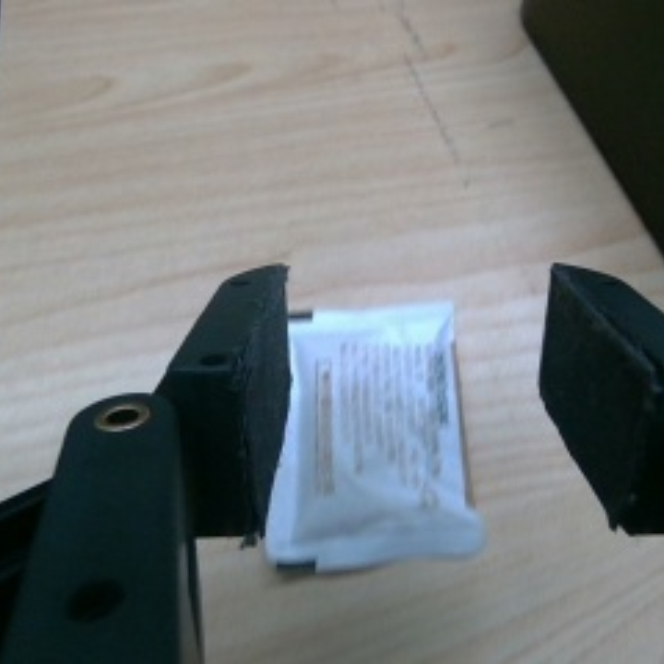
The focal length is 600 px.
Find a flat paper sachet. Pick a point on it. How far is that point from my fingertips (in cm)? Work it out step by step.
Where the fingertips would meet: at (403, 306), depth: about 10.8 cm
Flat paper sachet: at (380, 427), depth: about 14.8 cm
Forward = object depth - fingertip depth = 14.8 - 10.8 = 4.0 cm
Right of the fingertips: about -0.4 cm
Down from the fingertips: about 2.8 cm
Distance = sqrt(forward^2 + right^2 + down^2) = sqrt(4.0^2 + (-0.4)^2 + 2.8^2) = 4.9 cm
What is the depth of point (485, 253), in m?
0.187
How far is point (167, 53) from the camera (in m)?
0.230
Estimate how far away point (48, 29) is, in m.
0.233
